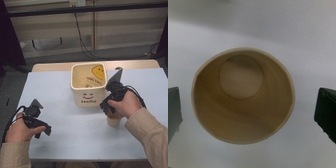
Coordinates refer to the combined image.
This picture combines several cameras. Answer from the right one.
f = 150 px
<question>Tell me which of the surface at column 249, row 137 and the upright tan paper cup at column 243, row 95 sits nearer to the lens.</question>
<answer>The surface at column 249, row 137</answer>
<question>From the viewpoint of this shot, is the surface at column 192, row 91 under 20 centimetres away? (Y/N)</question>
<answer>Y</answer>
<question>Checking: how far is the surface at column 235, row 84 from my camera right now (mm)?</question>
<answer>186 millimetres</answer>
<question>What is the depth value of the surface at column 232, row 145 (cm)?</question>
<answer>21.0 centimetres</answer>
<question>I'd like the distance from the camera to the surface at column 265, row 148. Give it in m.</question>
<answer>0.215 metres</answer>
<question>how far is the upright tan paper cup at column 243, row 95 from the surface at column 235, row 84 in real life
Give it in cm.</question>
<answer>1.7 centimetres</answer>
